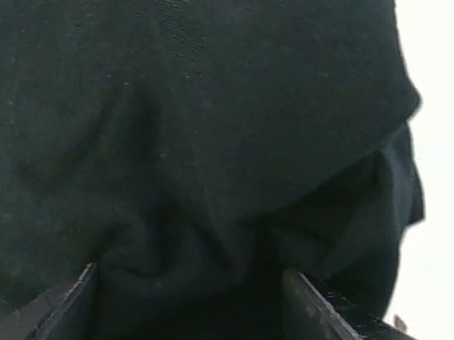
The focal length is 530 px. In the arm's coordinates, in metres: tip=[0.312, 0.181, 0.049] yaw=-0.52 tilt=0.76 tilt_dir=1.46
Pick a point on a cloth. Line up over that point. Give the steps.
Cloth: at (22, 85)
Spot straight below the gripper: (190, 277)
Offset right in the image ~ -0.033 m
Offset up in the image ~ 0.053 m
Image right, in the arm's axes = (cos(yaw), sin(yaw)) = (cos(-0.52), sin(-0.52)) = (0.868, -0.497)
Image up, in the arm's axes = (-sin(yaw), cos(yaw)) = (0.497, 0.868)
Move = offset right * image right + offset up * image up = -0.033 * (0.868, -0.497) + 0.053 * (0.497, 0.868) = (-0.002, 0.062) m
Goal = tip + move = (0.312, 0.181) + (-0.002, 0.062) = (0.310, 0.243) m
Length of the move = sqrt((-0.002)**2 + 0.062**2) = 0.062 m
Lined up to begin with (within 0.02 m)? 0.062 >= 0.02, so no
